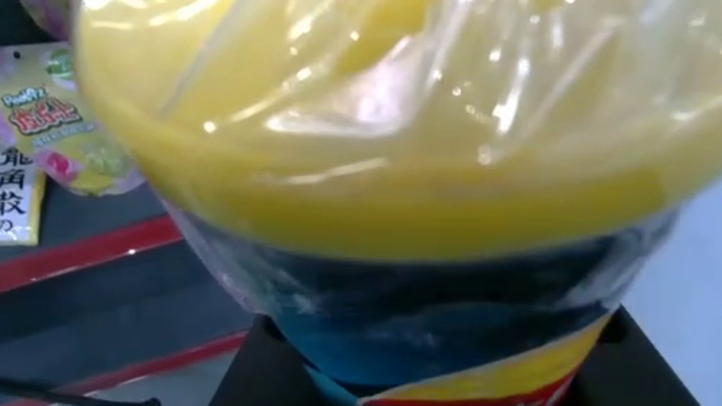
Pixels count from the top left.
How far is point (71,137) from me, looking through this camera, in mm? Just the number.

590

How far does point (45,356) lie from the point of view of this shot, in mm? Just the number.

969

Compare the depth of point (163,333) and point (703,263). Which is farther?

point (703,263)

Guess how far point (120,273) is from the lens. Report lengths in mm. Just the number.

1007

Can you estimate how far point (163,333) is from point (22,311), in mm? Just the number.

299

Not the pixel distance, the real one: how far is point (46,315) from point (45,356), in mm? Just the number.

82

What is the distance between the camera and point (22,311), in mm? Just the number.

1006

